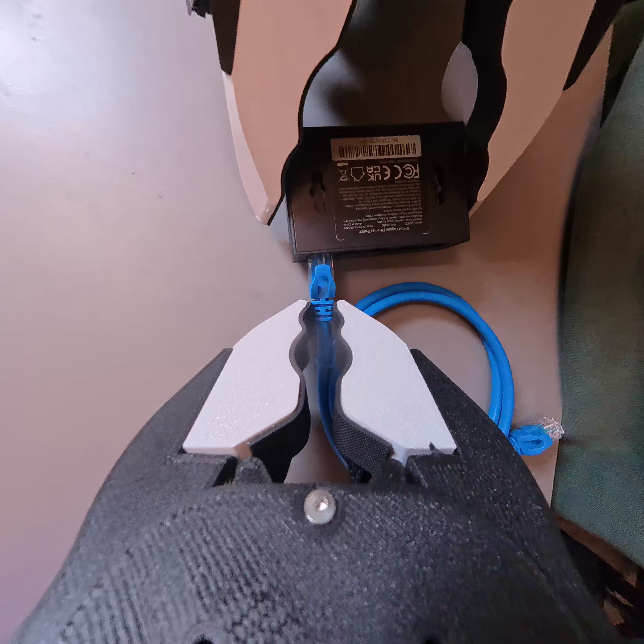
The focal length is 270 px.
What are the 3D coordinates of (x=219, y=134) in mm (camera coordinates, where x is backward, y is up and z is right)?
(-131, 91, -50)

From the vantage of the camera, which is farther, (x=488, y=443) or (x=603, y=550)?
(x=603, y=550)

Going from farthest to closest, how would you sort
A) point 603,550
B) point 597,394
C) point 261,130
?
point 603,550
point 597,394
point 261,130

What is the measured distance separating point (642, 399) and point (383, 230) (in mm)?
181

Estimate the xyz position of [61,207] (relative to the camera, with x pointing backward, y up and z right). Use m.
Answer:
(-0.121, 0.051, -0.117)

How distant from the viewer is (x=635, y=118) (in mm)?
141

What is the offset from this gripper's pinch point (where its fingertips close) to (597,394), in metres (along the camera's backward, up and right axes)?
(-0.025, -0.055, 0.173)

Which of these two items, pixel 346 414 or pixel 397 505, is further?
pixel 346 414

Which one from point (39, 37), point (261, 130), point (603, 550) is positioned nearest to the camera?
point (261, 130)

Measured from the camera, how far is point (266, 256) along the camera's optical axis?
0.464ft

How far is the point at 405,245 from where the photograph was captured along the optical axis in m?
0.12

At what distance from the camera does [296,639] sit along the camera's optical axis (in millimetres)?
36

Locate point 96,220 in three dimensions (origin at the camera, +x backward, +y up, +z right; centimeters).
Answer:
(-12.4, 4.7, -10.4)

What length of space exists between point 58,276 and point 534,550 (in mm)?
186

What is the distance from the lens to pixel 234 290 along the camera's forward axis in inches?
5.50

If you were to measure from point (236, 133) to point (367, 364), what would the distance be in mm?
89

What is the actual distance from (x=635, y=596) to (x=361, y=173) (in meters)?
0.89

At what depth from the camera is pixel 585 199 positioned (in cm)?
16.0

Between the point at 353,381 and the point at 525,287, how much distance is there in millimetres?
158

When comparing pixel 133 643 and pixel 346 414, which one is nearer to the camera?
pixel 133 643

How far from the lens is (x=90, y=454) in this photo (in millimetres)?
133

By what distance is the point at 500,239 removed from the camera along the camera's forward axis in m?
0.17

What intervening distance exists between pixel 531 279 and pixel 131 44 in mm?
247

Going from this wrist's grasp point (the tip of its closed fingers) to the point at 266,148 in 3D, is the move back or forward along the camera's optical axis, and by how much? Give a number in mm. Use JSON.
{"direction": "back", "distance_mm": 51}

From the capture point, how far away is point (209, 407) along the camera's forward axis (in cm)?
7.3

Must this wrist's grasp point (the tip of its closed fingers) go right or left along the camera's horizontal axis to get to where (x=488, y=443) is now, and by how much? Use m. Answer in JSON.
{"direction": "right", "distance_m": 0.041}

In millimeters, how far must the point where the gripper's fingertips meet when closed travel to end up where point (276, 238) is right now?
42
